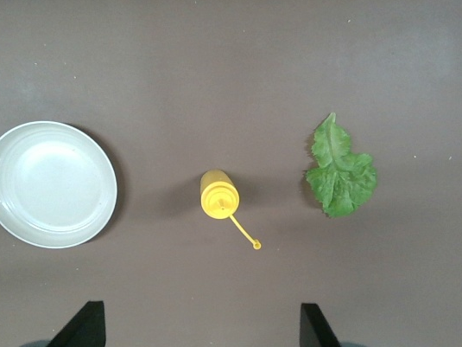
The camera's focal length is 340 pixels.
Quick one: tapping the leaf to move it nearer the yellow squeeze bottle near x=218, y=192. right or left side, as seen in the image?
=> right
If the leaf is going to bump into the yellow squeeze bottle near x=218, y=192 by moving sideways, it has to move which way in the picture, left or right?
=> left
